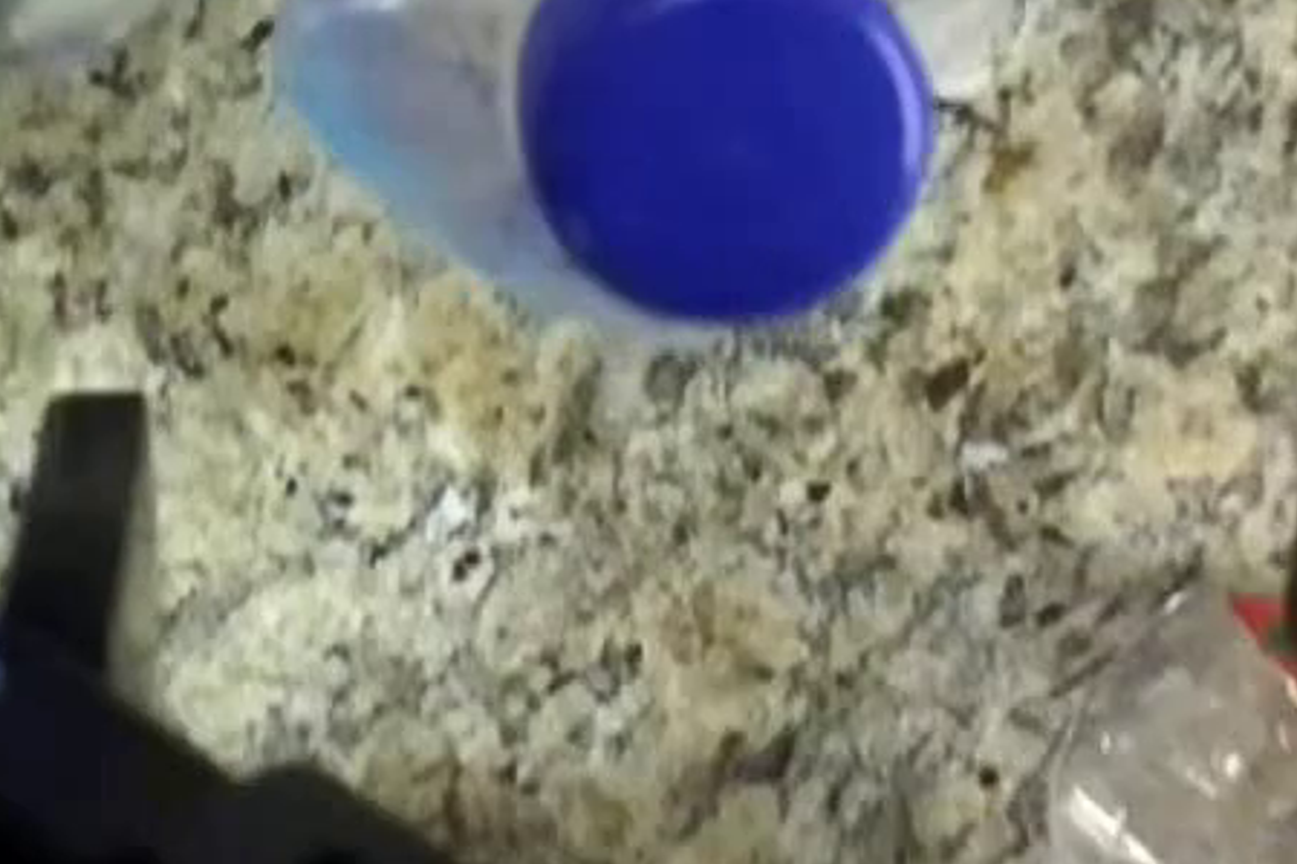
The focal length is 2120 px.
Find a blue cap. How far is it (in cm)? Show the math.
Location: (723, 105)
Edges: (518, 117), (931, 117)
Apparent size = 931 - 518 = 413 px
Real size ≈ 3.0 cm
Depth = focal length · real size / apparent size = 2120 · 3.0 / 413 = 15.4 cm
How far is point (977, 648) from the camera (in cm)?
36.9
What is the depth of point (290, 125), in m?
0.339
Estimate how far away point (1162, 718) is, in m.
0.373
